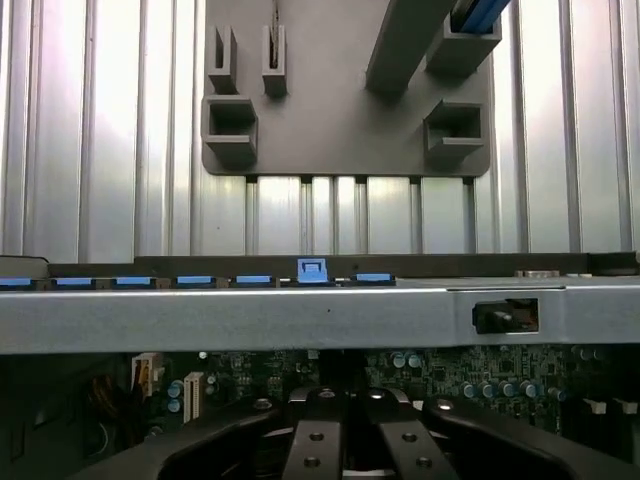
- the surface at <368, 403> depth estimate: 0.107 m
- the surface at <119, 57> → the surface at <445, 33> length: 0.234 m
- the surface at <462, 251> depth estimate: 0.286 m
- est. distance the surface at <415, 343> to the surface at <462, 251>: 0.190 m
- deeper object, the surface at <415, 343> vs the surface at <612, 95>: the surface at <612, 95>
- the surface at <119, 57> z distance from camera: 0.290 m
